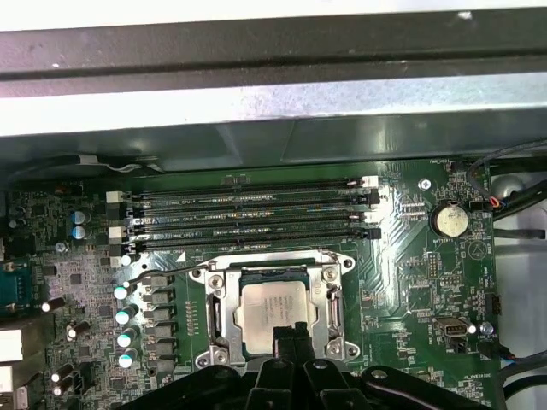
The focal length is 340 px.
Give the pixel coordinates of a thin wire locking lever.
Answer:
(163, 273)

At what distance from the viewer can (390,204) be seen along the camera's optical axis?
0.700ft

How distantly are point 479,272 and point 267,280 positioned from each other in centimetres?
13.6

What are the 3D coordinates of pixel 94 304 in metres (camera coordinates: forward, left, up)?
(0.208, 0.110, -0.059)

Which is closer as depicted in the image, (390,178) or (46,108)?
(46,108)

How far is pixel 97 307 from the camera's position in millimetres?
209

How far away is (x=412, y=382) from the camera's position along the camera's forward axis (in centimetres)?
10.3

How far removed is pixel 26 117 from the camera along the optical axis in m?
0.061

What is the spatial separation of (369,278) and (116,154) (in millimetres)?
162

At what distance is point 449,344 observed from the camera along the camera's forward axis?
0.215 meters

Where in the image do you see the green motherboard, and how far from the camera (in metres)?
(410, 281), 0.214 metres

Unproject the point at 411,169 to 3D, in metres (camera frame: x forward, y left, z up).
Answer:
(0.214, -0.089, 0.025)

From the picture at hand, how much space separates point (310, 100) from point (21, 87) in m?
0.053

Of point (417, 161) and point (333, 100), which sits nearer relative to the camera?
point (333, 100)

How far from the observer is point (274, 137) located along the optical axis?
132 millimetres

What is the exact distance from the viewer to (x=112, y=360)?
209 millimetres

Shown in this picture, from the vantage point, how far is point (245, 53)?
6.1cm

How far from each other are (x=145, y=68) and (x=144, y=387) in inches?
8.26

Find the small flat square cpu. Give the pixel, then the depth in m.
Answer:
[271,306], 0.204 m

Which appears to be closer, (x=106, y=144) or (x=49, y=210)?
(x=106, y=144)
